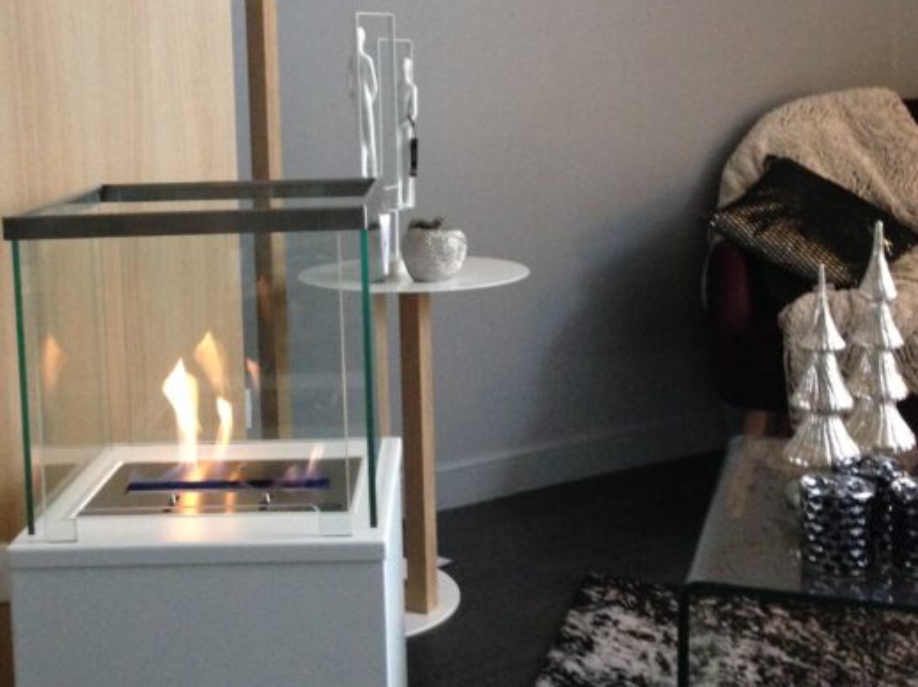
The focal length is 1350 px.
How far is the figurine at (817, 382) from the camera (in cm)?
172.1
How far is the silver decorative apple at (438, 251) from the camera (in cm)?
239.7
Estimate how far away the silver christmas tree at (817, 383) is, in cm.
172.1
